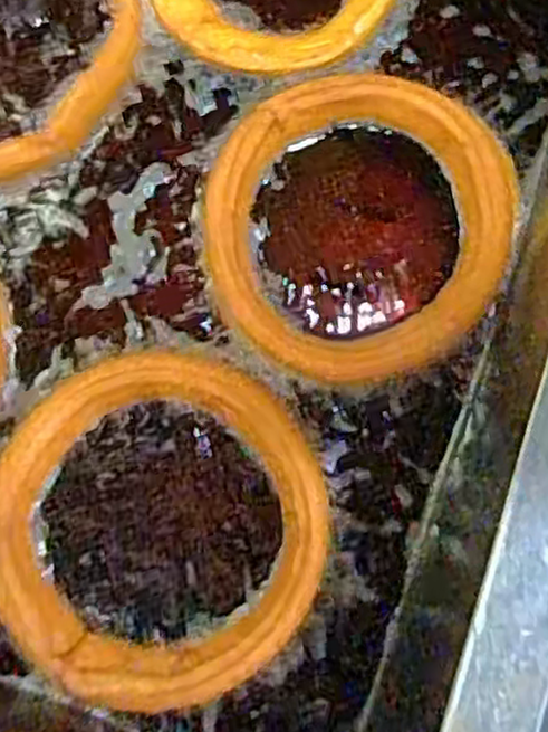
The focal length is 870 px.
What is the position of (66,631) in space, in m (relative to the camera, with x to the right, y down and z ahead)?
(-0.113, 0.141, 0.527)

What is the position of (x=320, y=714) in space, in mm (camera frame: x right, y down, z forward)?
(27, 187, 527)

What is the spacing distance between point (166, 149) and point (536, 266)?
24.3 centimetres

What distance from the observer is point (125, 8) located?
548mm

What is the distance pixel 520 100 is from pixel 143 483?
1.095 ft

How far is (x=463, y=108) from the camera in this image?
1.734 feet

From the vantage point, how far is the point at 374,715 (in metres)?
0.524

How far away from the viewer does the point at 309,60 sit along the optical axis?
0.531m

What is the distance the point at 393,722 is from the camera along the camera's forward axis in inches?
20.51

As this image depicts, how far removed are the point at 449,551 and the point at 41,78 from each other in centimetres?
38.5

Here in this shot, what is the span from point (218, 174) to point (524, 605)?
29.2cm

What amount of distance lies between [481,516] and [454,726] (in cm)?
13.8

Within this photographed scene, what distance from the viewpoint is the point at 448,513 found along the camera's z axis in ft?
1.749

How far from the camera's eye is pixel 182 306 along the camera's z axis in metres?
0.538

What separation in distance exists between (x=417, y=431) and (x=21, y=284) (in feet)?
0.841

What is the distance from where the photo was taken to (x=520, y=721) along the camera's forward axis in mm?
430

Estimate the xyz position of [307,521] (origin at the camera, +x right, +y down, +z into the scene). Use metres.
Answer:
(0.020, 0.085, 0.527)

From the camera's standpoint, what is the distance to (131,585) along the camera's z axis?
533 millimetres
